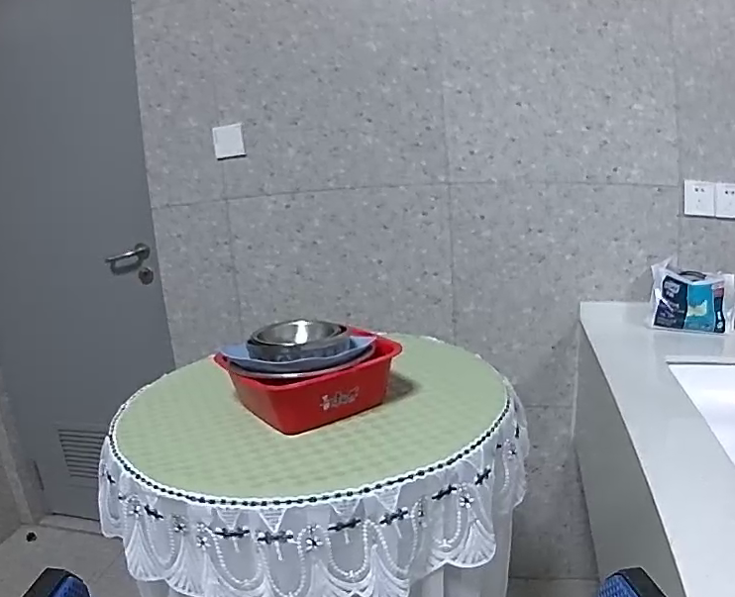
The round table located at [173, 441] and the tissue pack located at [688, 301]: distance, in feet? Number only.
3.8
Please tell me the depth of the tissue pack located at [688, 301] as seen from the camera. In feet, please. Number only.
4.2
What's the range from the camera to the red plastic basin located at [316, 391], in feet? Number only.
2.5
How far is the surface at [222, 200] from the red plastic basin located at [316, 391], in feet? Number only.
3.4
Farther one, the round table located at [173, 441] or the surface at [473, 143]?
surface at [473, 143]
What's the range from the camera to the surface at [222, 200], in feet? Number only.
5.4
In the actual world, the surface at [373, 287] is how far from the surface at [473, 143], in feet? Number only.
1.5
When you look at this photo, can you tell me which of the two, the surface at [571, 229] or the surface at [137, 297], is positioned farther away from the camera that took it?
surface at [137, 297]
